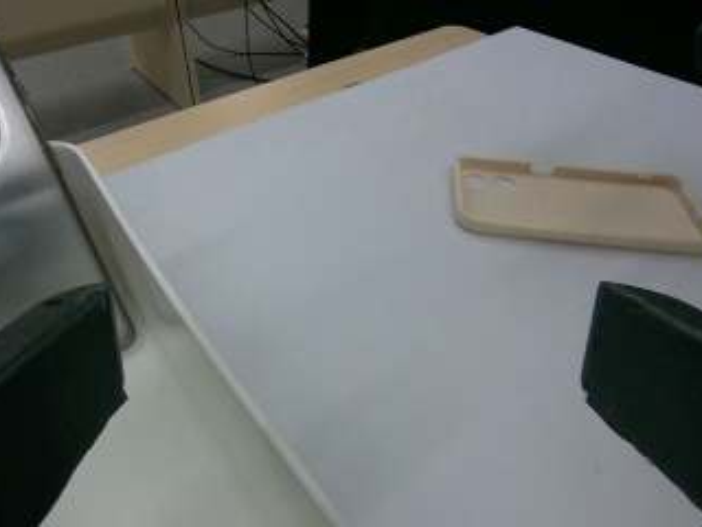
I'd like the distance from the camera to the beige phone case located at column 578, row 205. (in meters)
0.357
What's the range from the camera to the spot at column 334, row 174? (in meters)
0.371
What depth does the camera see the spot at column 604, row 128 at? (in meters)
0.440
